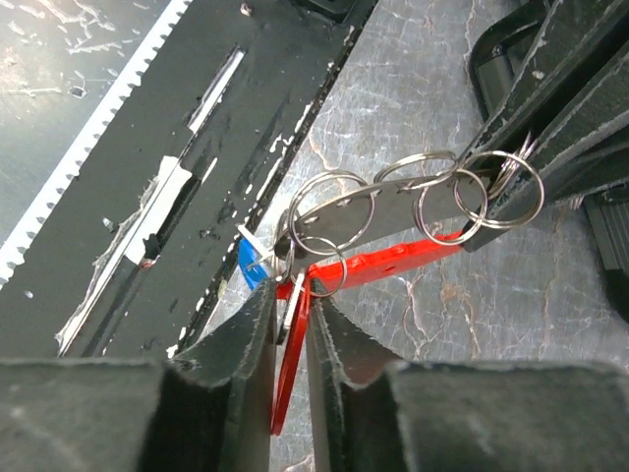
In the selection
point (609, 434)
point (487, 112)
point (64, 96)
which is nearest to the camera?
point (609, 434)

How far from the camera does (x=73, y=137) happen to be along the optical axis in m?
0.275

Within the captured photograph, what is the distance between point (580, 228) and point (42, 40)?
404 millimetres

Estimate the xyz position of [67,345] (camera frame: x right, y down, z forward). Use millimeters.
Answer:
(-150, 66, 249)

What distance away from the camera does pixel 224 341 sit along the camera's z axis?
88 mm

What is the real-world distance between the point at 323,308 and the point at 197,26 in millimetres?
269

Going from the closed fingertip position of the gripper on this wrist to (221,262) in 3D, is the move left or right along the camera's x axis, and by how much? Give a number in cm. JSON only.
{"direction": "left", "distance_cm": 5.2}

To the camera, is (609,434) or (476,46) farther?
(476,46)

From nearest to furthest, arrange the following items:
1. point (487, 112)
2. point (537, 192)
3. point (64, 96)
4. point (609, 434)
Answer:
point (609, 434) → point (537, 192) → point (64, 96) → point (487, 112)

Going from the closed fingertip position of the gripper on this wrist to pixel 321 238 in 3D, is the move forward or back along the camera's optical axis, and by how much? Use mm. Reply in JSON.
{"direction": "back", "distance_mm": 30}

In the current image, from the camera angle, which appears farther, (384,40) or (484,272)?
(384,40)

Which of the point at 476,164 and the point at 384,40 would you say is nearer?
the point at 476,164

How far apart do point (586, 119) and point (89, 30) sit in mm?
313

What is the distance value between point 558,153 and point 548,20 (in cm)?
3.3

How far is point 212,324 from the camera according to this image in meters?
0.266

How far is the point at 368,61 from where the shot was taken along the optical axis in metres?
0.319

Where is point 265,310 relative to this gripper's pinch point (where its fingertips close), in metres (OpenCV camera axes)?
(-0.004, 0.002, -0.040)

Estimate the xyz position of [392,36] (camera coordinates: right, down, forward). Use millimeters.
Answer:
(59, -152, 326)

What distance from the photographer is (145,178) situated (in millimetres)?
275

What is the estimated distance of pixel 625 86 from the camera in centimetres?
10.0

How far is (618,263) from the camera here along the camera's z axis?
0.930 feet

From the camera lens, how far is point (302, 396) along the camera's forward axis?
0.871 ft

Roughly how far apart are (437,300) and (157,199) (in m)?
0.199

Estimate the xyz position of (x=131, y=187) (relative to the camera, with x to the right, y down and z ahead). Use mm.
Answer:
(-120, -32, 272)

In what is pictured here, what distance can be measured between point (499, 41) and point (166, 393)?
0.340 meters

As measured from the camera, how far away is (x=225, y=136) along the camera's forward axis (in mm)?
291

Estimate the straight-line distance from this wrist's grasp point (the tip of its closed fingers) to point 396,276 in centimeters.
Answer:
15.3
